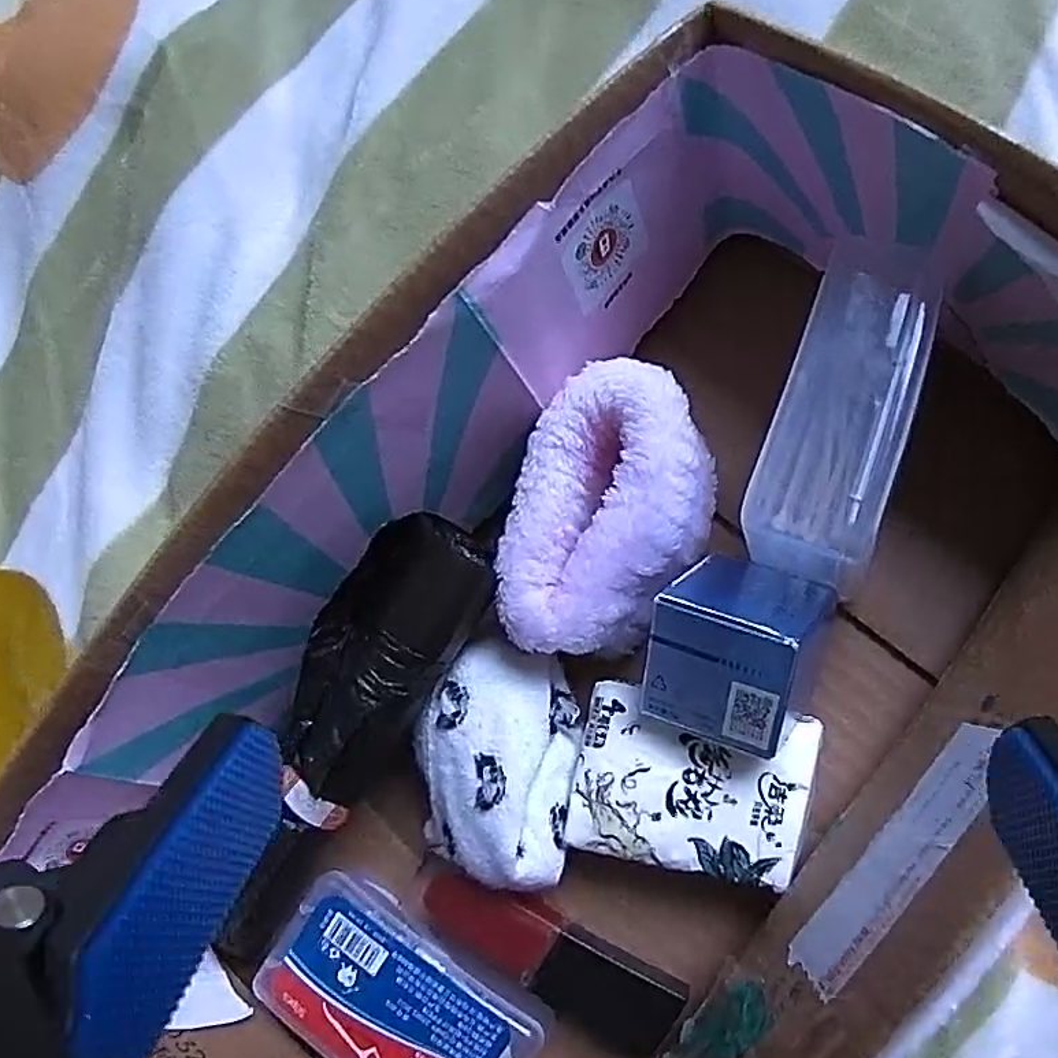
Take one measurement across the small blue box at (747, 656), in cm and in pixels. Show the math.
Actual span ≈ 3.8 cm
Endpoints: (652, 623), (803, 676)
Span in pixels = √((803 − 652)² + (676 − 623)²) = 160 px
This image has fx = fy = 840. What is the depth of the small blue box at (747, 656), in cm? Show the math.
Depth = focal length × actual span / span in pixels = 840 × 3.8 / 160 = 19.9 cm
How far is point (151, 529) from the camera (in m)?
0.280
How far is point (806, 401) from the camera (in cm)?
19.3
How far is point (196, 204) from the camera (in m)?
0.301
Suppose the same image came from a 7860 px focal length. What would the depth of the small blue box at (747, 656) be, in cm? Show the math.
Depth = focal length × actual span / span in pixels = 7860 × 3.8 / 160 = 186.7 cm
